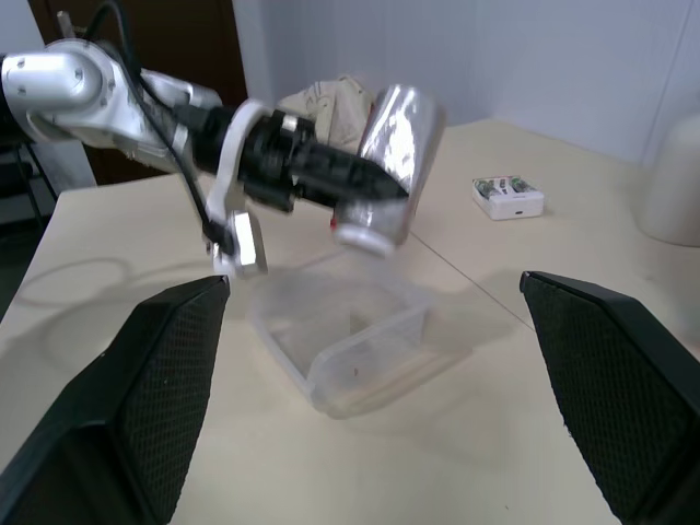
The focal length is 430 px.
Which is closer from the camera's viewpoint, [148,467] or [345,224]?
[148,467]

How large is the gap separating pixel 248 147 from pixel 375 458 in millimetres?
191

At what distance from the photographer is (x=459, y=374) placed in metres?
0.286

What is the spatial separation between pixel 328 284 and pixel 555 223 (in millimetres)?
262

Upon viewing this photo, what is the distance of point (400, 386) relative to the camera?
28.0cm

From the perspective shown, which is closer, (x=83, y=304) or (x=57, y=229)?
(x=83, y=304)

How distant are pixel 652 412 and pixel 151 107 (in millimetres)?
280

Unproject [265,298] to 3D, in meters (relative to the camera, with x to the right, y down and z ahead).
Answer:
(-0.067, 0.031, 0.365)

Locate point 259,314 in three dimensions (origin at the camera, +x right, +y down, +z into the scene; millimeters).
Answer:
(-68, 42, 345)

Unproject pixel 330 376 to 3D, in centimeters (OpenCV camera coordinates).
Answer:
(-0.9, 7.2, 26.9)

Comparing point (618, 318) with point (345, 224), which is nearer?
point (618, 318)

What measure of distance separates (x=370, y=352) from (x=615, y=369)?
0.216 meters

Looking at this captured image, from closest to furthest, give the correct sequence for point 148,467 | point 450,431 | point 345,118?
point 148,467
point 450,431
point 345,118

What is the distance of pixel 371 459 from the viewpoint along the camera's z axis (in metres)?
0.236

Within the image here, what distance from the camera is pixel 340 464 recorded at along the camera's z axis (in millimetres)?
235

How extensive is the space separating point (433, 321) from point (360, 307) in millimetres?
58

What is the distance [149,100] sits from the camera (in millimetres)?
263

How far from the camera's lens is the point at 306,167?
0.818 ft

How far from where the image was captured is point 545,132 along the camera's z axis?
2.406 ft

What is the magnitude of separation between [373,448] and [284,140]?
7.24 inches

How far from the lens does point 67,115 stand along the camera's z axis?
264 mm

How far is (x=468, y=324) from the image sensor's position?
327 millimetres

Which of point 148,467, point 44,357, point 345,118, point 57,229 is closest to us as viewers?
point 148,467
